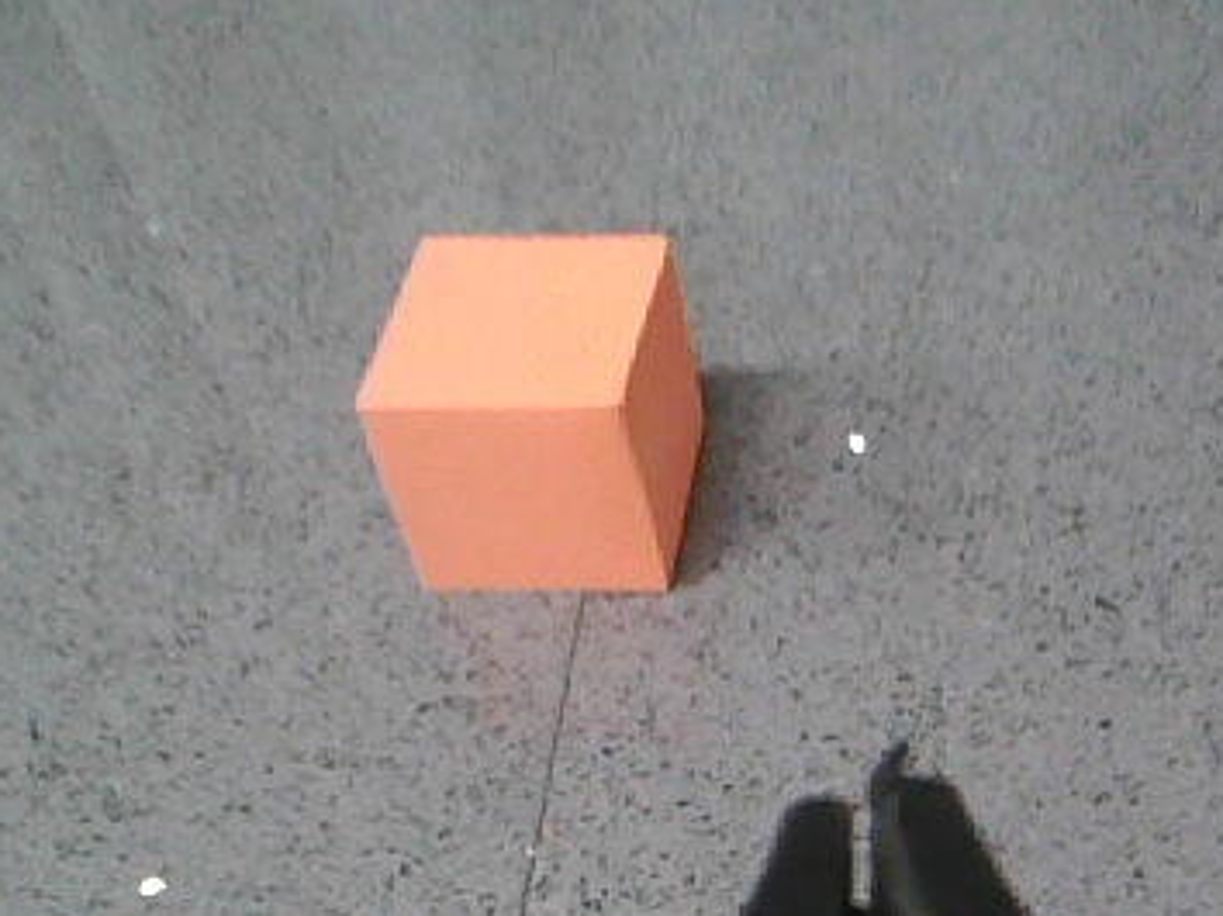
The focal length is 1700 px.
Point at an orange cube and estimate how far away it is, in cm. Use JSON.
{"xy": [526, 402], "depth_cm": 36.7}
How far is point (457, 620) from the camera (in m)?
0.406
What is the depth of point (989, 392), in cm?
44.8
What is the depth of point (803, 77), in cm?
56.1
